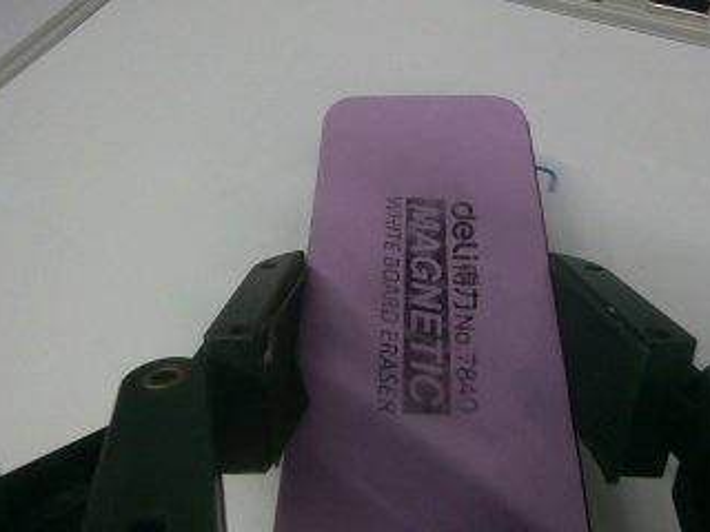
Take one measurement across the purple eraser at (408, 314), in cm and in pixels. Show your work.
True size ~ 4.3 cm
Opposite edges: (302, 314), (553, 314)
Size in the image = 553 - 302 = 251 px
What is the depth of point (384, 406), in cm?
7.7
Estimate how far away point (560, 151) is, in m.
0.14
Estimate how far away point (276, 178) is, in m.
0.16
